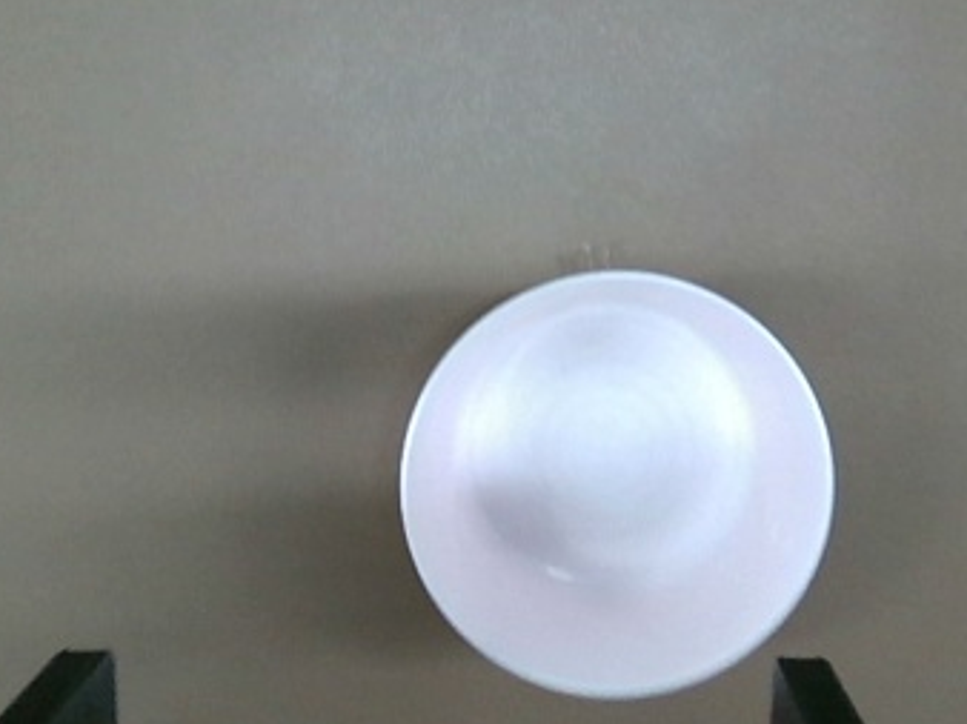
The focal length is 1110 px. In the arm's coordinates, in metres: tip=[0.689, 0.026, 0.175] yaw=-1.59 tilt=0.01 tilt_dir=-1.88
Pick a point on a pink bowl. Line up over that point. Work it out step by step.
Pink bowl: at (619, 479)
Where the gripper would land: (477, 409)
Error right in the picture: about 0.044 m
Error up in the picture: about -0.024 m
Picture right, in the arm's axes = (cos(yaw), sin(yaw)) = (cos(-1.59), sin(-1.59)) = (-0.019, -1.000)
Picture up, in the arm's axes = (-sin(yaw), cos(yaw)) = (1.000, -0.019)
Move = error right * picture right + error up * picture up = 0.044 * (-0.019, -1.000) + (-0.024) * (1.000, -0.019) = (-0.025, -0.044) m
New position = tip + move = (0.689, 0.026) + (-0.025, -0.044) = (0.664, -0.018) m
Length of the move = sqrt((-0.025)^2 + (-0.044)^2) = 0.051 m
Lined up already (within 0.02 m)? 0.051 >= 0.02, so no
